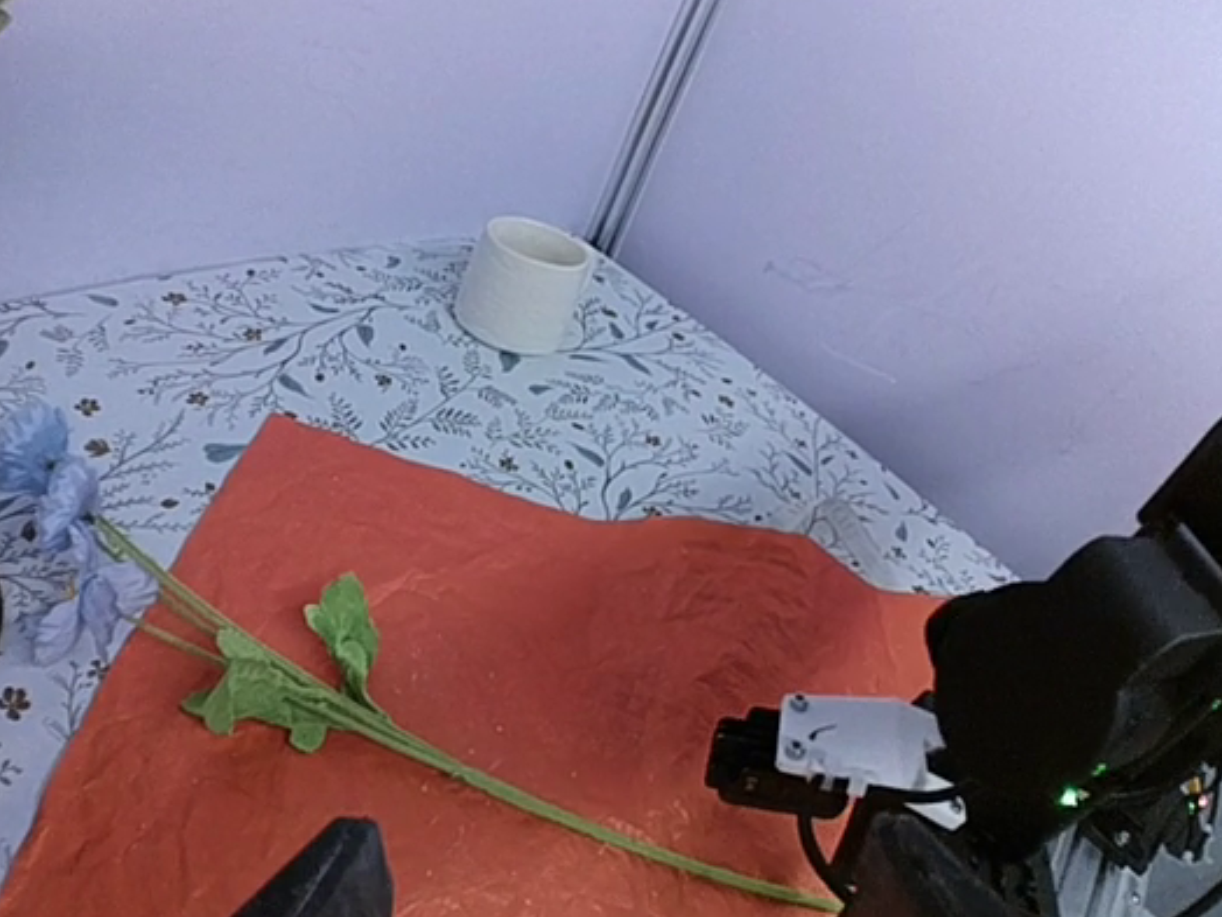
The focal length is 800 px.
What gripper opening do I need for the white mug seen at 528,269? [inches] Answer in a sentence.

The true width of the white mug seen at 528,269 is 3.7 inches.

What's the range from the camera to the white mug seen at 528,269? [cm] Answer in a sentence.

The camera is separated from the white mug seen at 528,269 by 60.1 centimetres.

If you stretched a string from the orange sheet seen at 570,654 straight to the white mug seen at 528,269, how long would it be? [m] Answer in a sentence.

The 3D distance between the orange sheet seen at 570,654 and the white mug seen at 528,269 comes to 0.312 metres.

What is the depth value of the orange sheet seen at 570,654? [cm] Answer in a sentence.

Along the camera's viewing axis, the orange sheet seen at 570,654 is 42.5 centimetres out.

